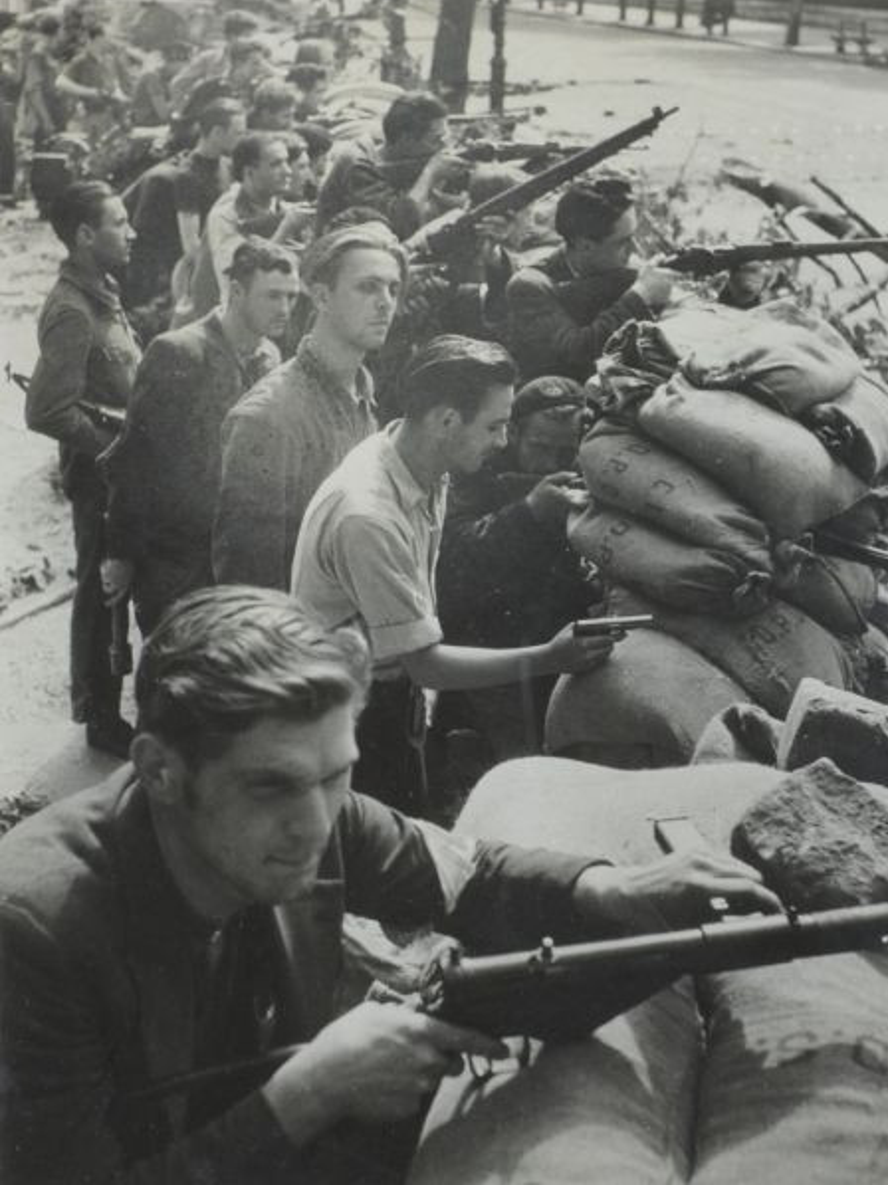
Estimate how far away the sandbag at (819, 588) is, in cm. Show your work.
Opposite edges: (772, 561), (877, 598)
Real size ≈ 32.0 cm
Size in the image = √((877 - 772)² + (598 - 561)²) = 111 px
Focal length ≈ 1630 px
Distance from the camera = focal length × real size / size in the image = 1630 × 32.0 / 111 = 469.9 cm
